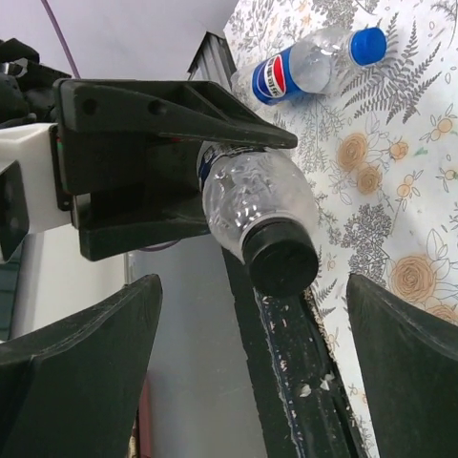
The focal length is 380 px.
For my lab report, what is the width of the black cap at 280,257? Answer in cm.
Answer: 2.7 centimeters
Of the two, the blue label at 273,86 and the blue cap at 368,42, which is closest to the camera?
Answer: The blue cap
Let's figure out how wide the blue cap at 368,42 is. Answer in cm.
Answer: 3.2 centimeters
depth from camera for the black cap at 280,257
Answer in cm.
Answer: 14.6 centimeters
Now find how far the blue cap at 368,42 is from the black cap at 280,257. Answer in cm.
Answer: 27.3 centimeters
